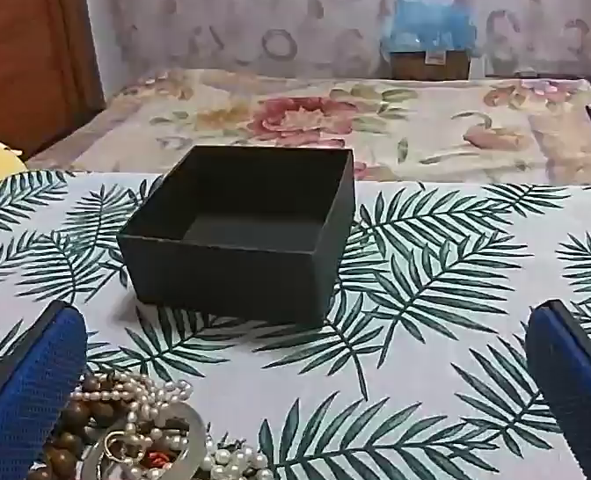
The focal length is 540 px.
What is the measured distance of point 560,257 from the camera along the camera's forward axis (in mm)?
348

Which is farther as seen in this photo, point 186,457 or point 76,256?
point 76,256

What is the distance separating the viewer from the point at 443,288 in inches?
13.43

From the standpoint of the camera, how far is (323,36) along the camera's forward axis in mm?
2135

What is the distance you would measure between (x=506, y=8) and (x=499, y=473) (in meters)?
2.103

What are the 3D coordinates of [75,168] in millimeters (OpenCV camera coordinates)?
(-464, -139, 1068)

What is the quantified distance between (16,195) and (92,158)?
642 millimetres

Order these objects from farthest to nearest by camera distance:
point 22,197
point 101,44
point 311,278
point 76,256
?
1. point 101,44
2. point 22,197
3. point 76,256
4. point 311,278

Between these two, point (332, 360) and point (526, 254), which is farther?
point (526, 254)

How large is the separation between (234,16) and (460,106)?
4.113 feet

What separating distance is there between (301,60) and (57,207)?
189.7 cm

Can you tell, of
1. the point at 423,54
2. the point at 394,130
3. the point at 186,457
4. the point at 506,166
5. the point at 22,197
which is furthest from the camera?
the point at 423,54

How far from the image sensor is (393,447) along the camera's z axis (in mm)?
252

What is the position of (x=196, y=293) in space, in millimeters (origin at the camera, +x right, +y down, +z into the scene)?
(-61, 34, 334)

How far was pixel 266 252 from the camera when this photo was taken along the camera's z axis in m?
0.300

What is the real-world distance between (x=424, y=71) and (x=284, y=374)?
179.4 centimetres

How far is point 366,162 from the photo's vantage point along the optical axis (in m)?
1.109

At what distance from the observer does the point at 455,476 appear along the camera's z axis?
0.231 meters

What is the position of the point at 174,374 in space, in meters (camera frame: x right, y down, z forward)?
(-0.070, 0.080, 0.305)

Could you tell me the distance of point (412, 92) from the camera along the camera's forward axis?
4.510 feet

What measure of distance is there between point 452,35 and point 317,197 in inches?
70.91

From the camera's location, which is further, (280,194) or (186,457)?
(280,194)

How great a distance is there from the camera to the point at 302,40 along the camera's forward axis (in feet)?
7.086
